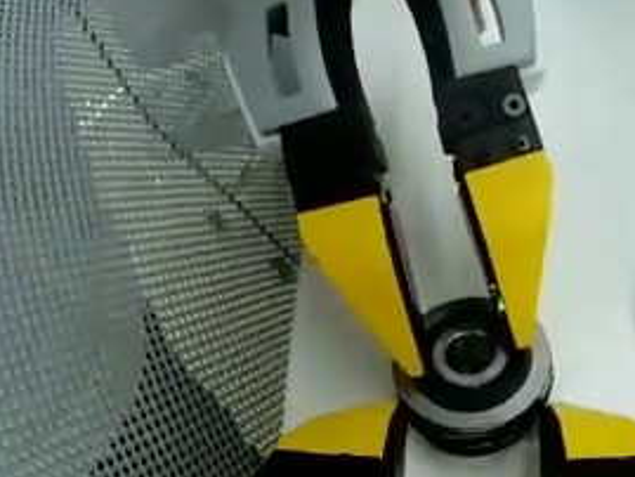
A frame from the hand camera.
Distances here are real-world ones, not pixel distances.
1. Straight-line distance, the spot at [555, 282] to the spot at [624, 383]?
~4.3 cm
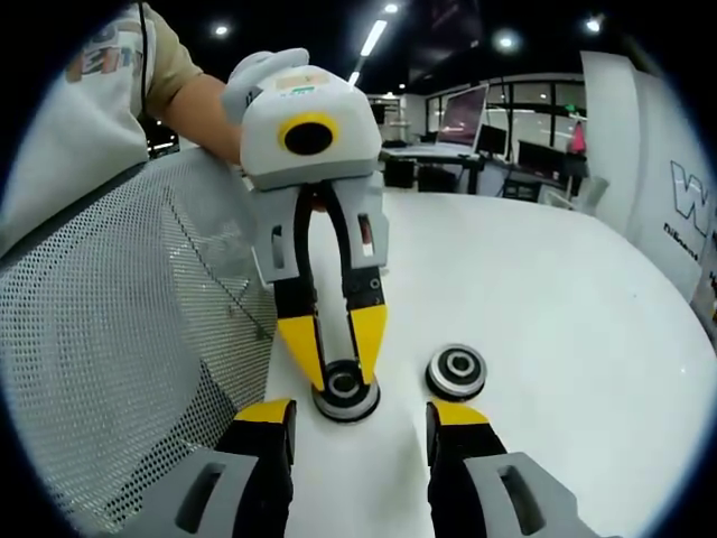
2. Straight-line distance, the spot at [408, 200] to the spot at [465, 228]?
~17.6 cm
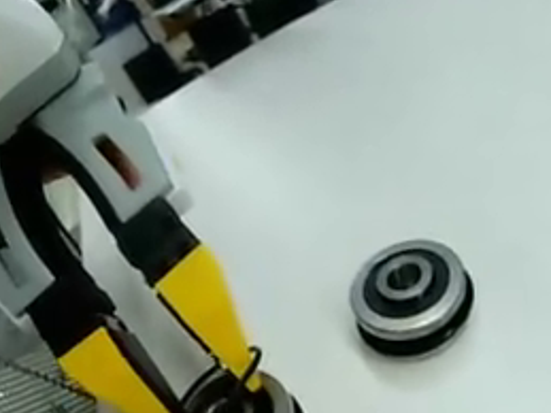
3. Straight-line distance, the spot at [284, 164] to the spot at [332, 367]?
~15.9 cm
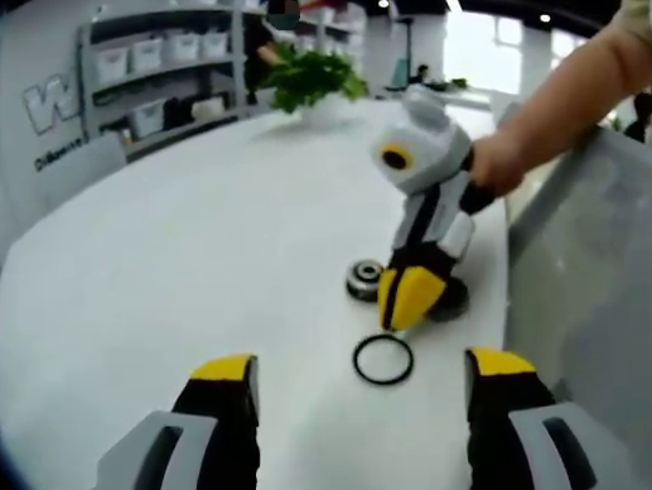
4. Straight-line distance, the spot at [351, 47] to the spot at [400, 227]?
~428.1 cm
